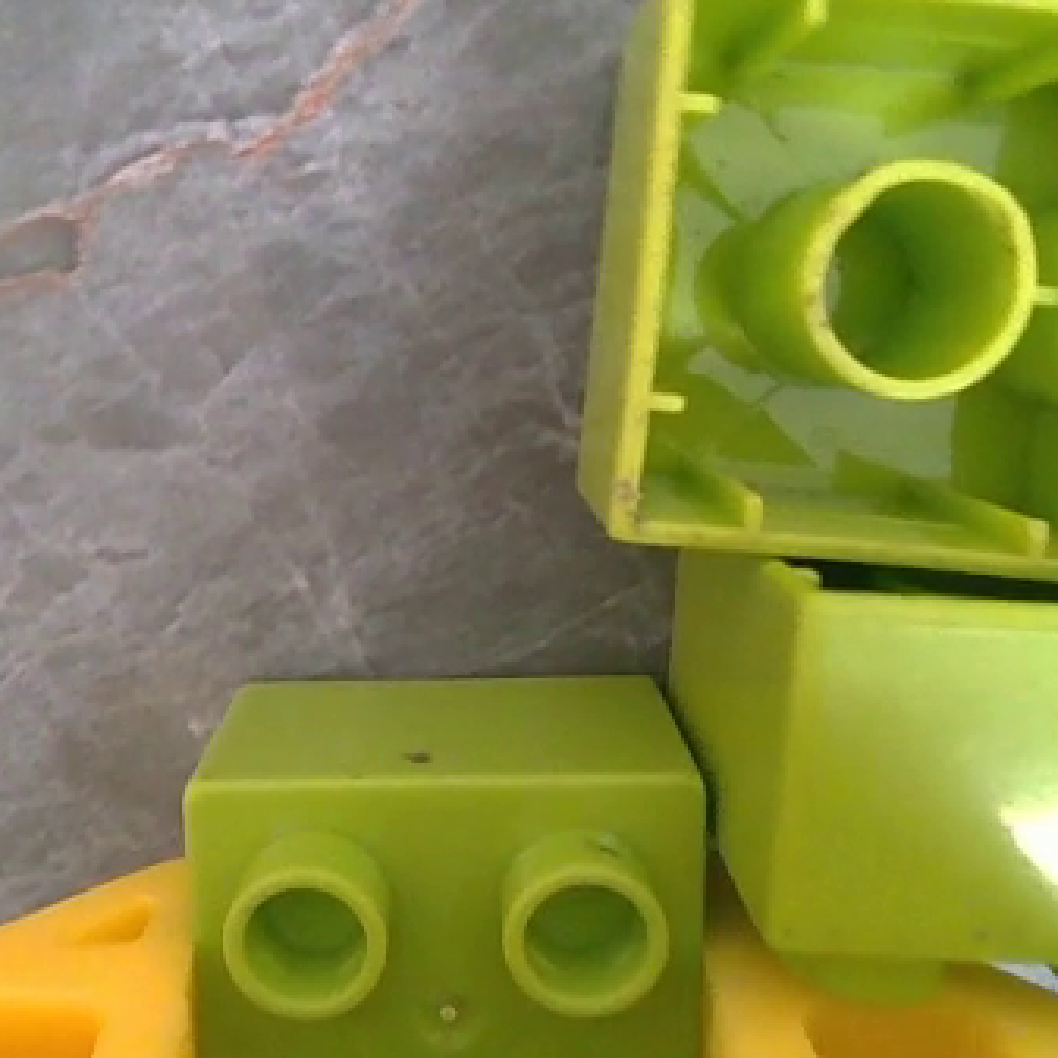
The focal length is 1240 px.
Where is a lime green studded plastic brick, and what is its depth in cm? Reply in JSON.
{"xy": [444, 874], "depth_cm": 7.2}
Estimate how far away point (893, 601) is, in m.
0.06
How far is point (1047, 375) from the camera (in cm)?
7.4
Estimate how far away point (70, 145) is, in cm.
8.8
